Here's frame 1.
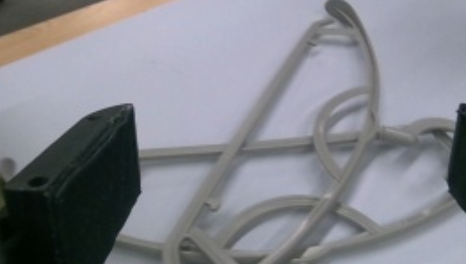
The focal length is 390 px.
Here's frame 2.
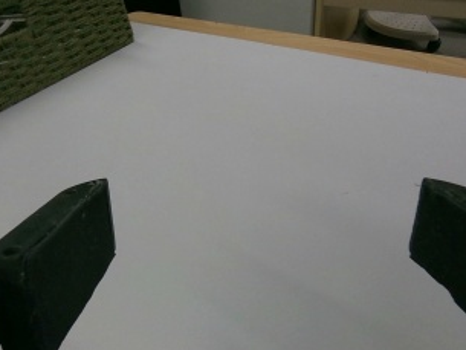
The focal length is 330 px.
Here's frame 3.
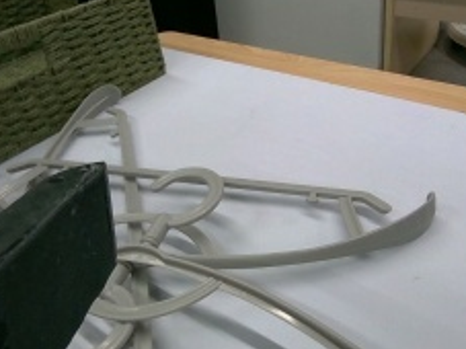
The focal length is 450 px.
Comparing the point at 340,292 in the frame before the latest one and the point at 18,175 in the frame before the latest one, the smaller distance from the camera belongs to the point at 340,292 in the frame before the latest one.
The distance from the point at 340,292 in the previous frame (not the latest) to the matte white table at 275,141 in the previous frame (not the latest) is 15.3 centimetres.
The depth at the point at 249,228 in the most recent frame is 34.8 centimetres.
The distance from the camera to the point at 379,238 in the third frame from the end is 26.6 centimetres.
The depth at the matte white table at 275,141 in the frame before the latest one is 31.1 centimetres.
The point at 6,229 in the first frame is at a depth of 6.9 centimetres.
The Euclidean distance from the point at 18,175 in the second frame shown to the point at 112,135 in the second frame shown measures 9.3 centimetres.
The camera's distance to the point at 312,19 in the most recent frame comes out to 160.1 centimetres.
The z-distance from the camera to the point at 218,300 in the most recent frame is 30.0 centimetres.
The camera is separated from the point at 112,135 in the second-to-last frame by 34.5 centimetres.
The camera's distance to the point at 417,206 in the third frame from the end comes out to 28.7 centimetres.
